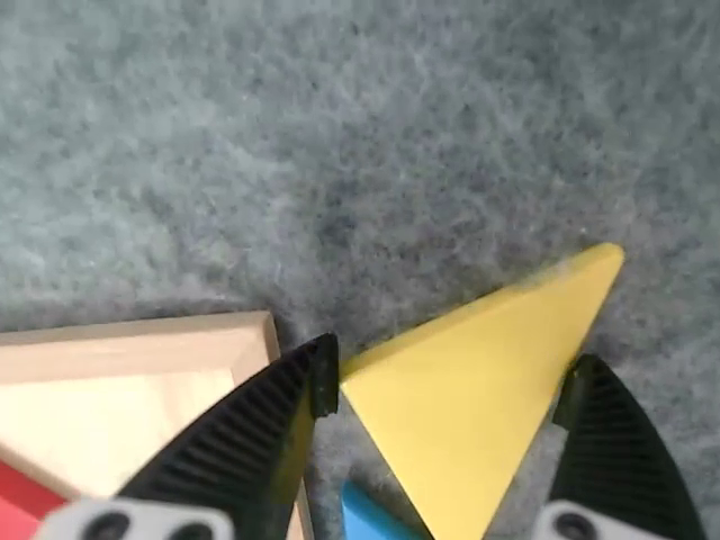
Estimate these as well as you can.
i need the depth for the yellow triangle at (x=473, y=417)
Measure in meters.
0.125
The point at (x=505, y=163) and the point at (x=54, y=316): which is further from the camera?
point at (x=54, y=316)
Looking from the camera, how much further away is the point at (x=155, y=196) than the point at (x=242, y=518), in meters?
0.043
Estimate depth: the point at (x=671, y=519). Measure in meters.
0.075
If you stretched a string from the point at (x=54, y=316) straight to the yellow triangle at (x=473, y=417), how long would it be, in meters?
0.109
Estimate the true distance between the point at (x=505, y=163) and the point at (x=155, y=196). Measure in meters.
0.079
